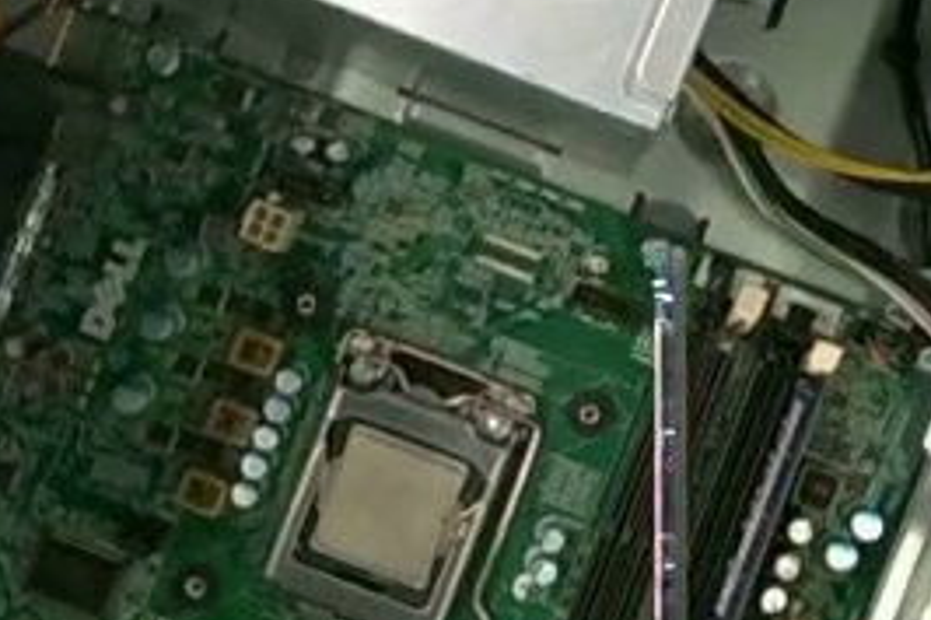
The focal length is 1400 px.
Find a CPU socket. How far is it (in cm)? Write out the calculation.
Pixel: (425, 450)
Endpoints: (308, 459), (496, 525)
Apparent span = sqrt((496 - 308)^2 + (525 - 459)^2) = 199 px
Physical span: about 4.8 cm
Distance from the camera = focal length * physical span / apparent span = 1400 * 4.8 / 199 = 33.8 cm
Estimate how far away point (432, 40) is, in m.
0.204
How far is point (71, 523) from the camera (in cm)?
34.1
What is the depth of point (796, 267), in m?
0.349
